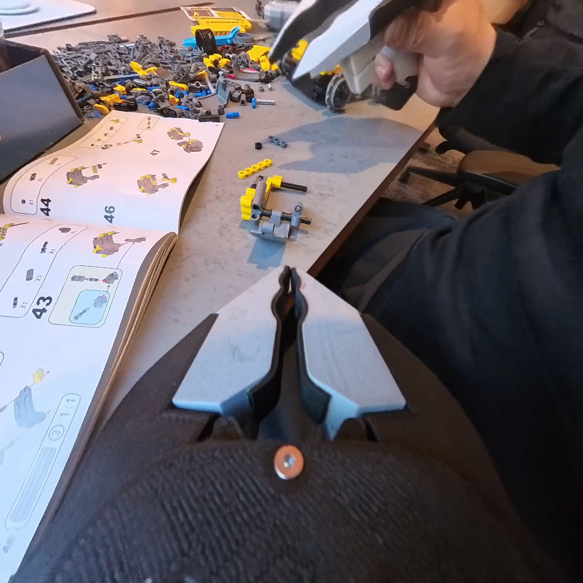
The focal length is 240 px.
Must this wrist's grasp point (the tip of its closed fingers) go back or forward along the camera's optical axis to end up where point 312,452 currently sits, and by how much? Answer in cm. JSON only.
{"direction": "back", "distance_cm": 10.1}

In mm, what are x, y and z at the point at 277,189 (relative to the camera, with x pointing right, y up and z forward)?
(-13, 95, 229)

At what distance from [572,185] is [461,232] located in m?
0.06

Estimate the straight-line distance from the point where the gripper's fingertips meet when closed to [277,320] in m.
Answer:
0.06

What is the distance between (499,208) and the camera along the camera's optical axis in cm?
18.8

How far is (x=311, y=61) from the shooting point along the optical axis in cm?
19.3

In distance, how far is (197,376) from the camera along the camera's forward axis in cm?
7.2

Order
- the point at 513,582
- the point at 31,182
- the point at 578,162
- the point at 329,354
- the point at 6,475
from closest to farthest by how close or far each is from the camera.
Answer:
1. the point at 513,582
2. the point at 329,354
3. the point at 6,475
4. the point at 578,162
5. the point at 31,182

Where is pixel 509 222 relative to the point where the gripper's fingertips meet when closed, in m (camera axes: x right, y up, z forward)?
(0.151, 0.033, 0.016)

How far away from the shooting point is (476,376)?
14.2cm

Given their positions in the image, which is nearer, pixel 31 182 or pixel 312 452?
pixel 312 452

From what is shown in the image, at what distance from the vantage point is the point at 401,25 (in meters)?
0.20

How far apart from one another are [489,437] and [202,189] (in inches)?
10.53

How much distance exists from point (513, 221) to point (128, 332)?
0.26 m

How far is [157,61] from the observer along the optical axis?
1.116 ft

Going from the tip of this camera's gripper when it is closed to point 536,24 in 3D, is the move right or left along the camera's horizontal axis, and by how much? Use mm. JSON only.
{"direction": "right", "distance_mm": 713}

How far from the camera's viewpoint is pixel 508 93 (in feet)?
0.76

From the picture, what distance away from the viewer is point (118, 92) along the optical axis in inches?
11.52

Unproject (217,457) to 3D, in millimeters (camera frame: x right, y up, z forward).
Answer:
(-15, -34, 50)

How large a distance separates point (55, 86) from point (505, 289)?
0.40 meters

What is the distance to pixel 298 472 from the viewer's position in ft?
0.16

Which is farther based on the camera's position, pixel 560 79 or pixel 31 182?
pixel 560 79

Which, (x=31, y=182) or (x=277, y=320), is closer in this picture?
(x=277, y=320)

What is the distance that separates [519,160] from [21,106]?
0.57 metres

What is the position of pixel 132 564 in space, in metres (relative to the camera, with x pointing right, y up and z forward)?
(-0.025, -0.043, 0.038)

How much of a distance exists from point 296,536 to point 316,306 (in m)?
0.07

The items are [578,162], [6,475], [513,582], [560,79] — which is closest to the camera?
[513,582]
